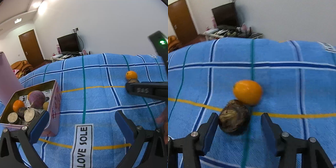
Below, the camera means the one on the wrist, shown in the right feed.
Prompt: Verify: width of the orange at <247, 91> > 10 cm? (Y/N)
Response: N.

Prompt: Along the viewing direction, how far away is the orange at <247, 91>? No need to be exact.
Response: About 13 cm.

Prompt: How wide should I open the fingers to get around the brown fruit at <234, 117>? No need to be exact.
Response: About 4 cm.

